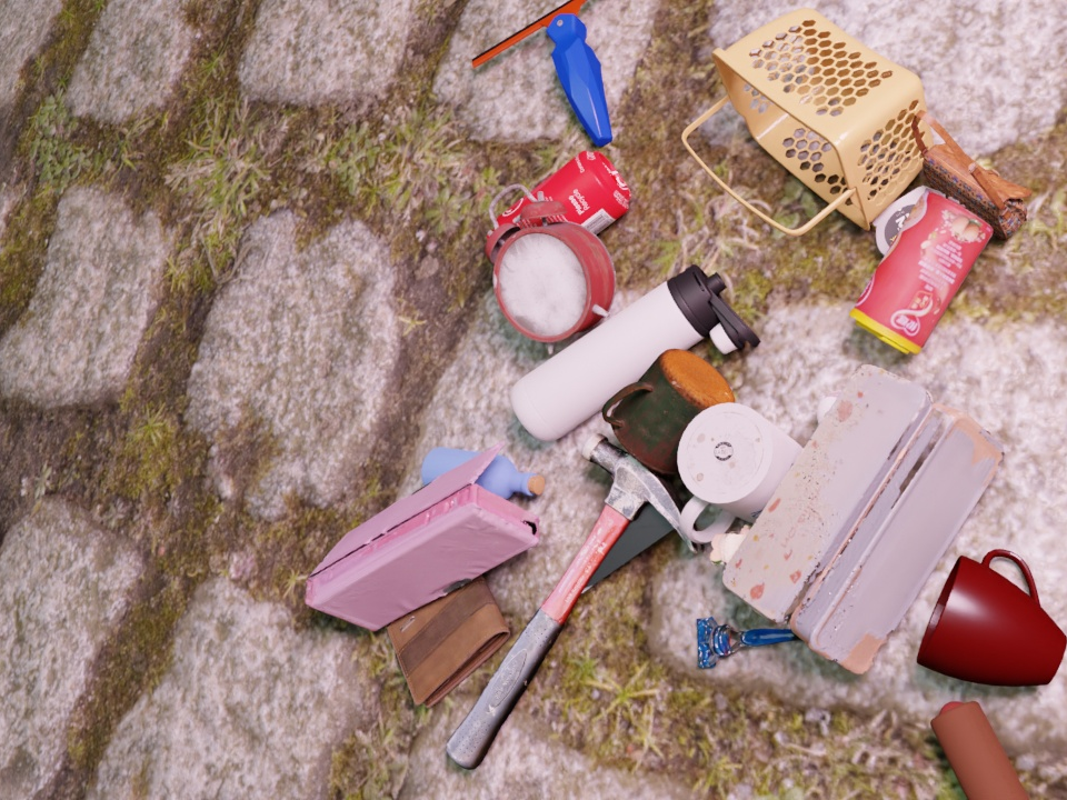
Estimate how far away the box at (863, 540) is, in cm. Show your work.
Edges: (927, 392), (775, 622)
Actual span across the line of sight ≈ 21.8 cm
Span in pixels = √((927 - 775)² + (622 - 392)²) = 276 px
Focal length ≈ 1020 px
Distance = focal length × actual span / span in pixels = 1020 × 21.8 / 276 = 80.6 cm
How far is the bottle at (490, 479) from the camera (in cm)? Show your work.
Edges: (422, 462), (544, 484)
Actual span across the line of sight ≈ 12.2 cm
Span in pixels = √((544 - 422)² + (484 - 462)²) = 124 px
Distance = focal length × actual span / span in pixels = 1020 × 12.2 / 124 = 100.4 cm
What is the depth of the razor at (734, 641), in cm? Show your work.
Edges: (697, 641), (801, 639)
Actual span across the line of sight ≈ 8.6 cm
Span in pixels = √((801 - 697)² + (641 - 639)²) = 104 px
Distance = focal length × actual span / span in pixels = 1020 × 8.6 / 104 = 84.3 cm
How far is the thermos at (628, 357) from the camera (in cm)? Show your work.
Edges: (511, 408), (728, 305)
Actual span across the line of sight ≈ 22.6 cm
Span in pixels = √((728 - 511)² + (408 - 305)²) = 240 px
Distance = focal length × actual span / span in pixels = 1020 × 22.6 / 240 = 96.0 cm
